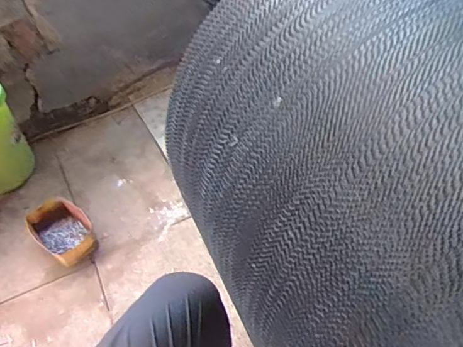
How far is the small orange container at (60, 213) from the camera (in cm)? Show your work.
Edge pixels: (42, 203), (84, 258)
Physical span ≈ 17.9 cm
Apparent span = √((84 - 42)² + (258 - 203)²) = 69 px
Focal length ≈ 470 px
Depth = focal length · physical span / apparent span = 470 · 17.9 / 69 = 121.9 cm
